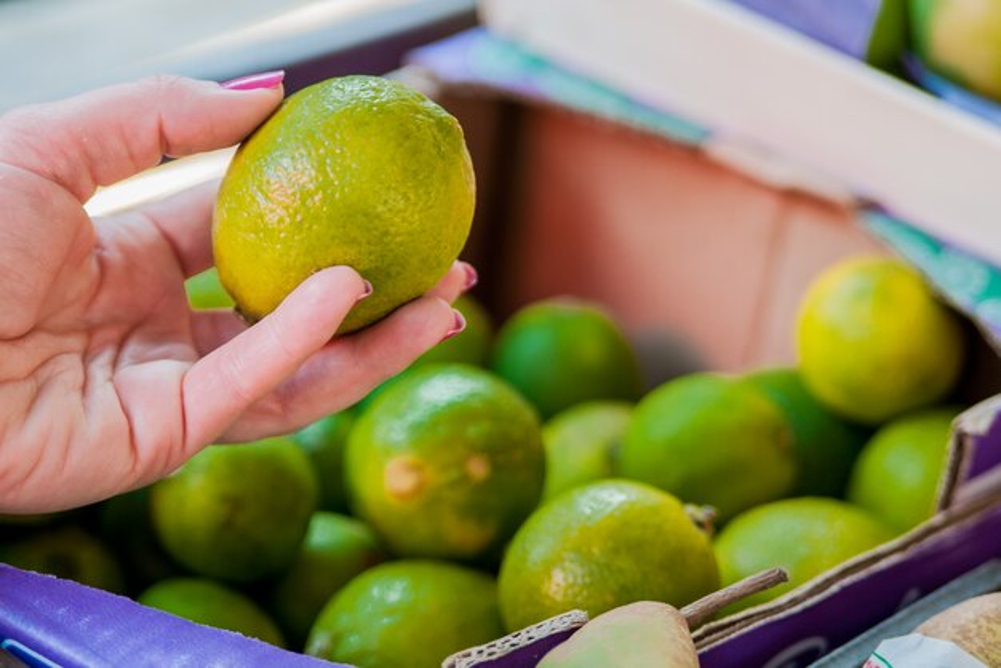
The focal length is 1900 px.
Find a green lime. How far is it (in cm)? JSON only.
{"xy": [344, 195], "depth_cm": 40.5}
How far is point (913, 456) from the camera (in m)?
0.529
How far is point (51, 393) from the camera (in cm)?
42.3
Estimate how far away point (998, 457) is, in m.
0.487
